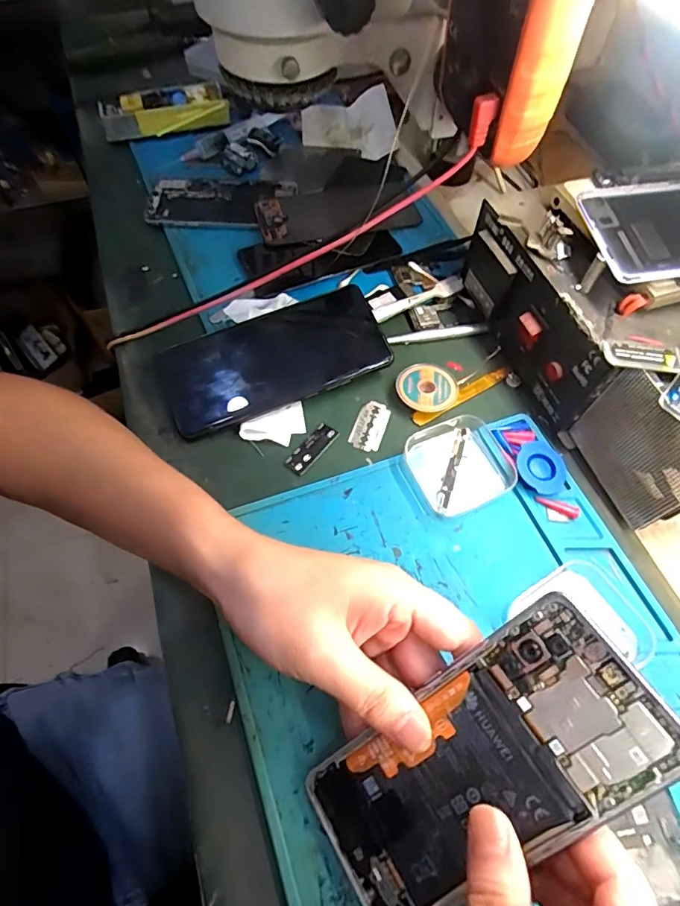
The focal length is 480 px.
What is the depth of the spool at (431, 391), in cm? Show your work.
Edge pixels: (395, 388), (458, 388)
Real size ≈ 4.8 cm
Apparent size = 458 − 395 = 63 px
Depth = focal length × real size / apparent size = 480 × 4.8 / 63 = 36.6 cm
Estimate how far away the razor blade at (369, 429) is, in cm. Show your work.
Edge pixels: (379, 402), (360, 450)
Real size ≈ 3.8 cm
Apparent size = √((379 − 360)² + (450 − 402)²) = 52 px
Depth = focal length × real size / apparent size = 480 × 3.8 / 52 = 35.1 cm
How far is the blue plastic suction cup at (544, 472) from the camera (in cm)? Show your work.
Edge pixels: (542, 441), (542, 496)
Real size ≈ 3.7 cm
Apparent size = 496 − 441 = 55 px
Depth = focal length × real size / apparent size = 480 × 3.7 / 55 = 32.3 cm
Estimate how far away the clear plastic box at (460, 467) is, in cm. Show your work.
Edge pixels: (435, 424), (480, 506)
Real size ≈ 6.4 cm
Apparent size = √((480 − 435)² + (506 − 424)²) = 94 px
Depth = focal length × real size / apparent size = 480 × 6.4 / 94 = 32.7 cm
